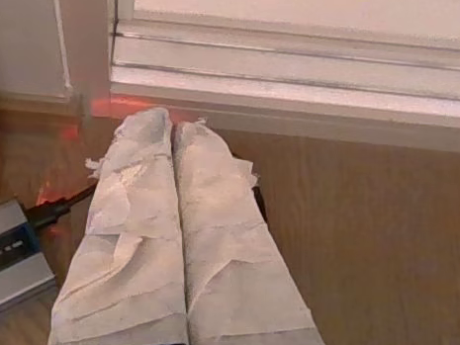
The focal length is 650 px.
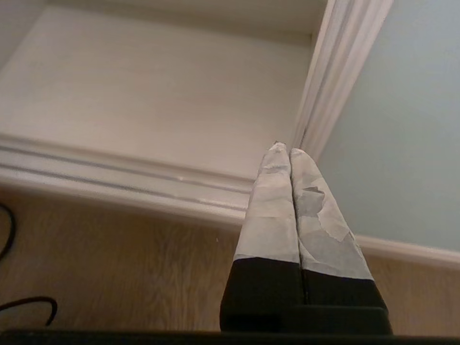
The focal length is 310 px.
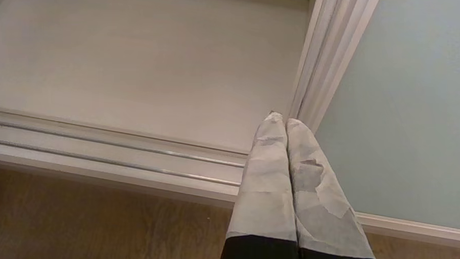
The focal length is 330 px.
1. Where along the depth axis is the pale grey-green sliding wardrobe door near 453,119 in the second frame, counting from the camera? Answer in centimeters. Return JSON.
{"value_cm": 28.8}
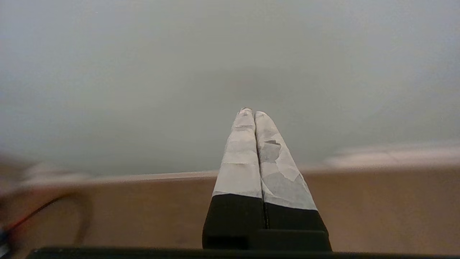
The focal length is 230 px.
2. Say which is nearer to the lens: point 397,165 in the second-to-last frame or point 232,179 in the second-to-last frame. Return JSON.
{"value": "point 397,165 in the second-to-last frame"}
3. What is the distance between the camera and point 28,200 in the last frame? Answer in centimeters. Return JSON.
{"value_cm": 85.8}
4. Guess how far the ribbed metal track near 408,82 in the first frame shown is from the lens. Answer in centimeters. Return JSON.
{"value_cm": 82.7}
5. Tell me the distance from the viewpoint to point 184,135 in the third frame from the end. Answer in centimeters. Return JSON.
{"value_cm": 75.0}
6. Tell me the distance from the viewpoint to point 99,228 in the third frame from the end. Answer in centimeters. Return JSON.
{"value_cm": 73.2}
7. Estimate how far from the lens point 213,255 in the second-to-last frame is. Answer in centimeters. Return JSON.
{"value_cm": 66.9}
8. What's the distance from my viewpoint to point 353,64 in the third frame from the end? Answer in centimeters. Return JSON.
{"value_cm": 23.7}
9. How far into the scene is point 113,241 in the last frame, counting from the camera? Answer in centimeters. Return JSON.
{"value_cm": 81.0}
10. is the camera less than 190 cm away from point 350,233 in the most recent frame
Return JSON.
{"value": true}
